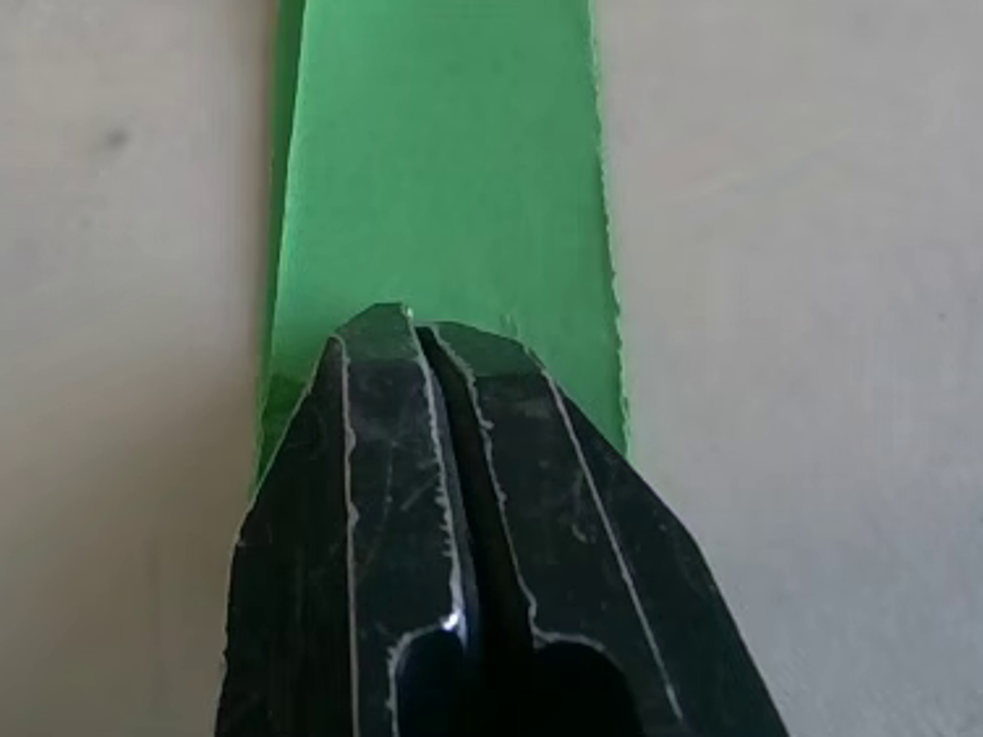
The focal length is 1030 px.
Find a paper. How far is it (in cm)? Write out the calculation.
Position in the image: (440, 189)
Endpoints: (279, 48), (593, 61)
Span in pixels = √((593 - 279)² + (61 - 48)²) = 314 px
Physical span ≈ 3.6 cm
Depth = focal length × physical span / span in pixels = 1030 × 3.6 / 314 = 11.8 cm
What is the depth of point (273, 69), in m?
0.121
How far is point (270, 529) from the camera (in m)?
0.068
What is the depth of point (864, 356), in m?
0.101
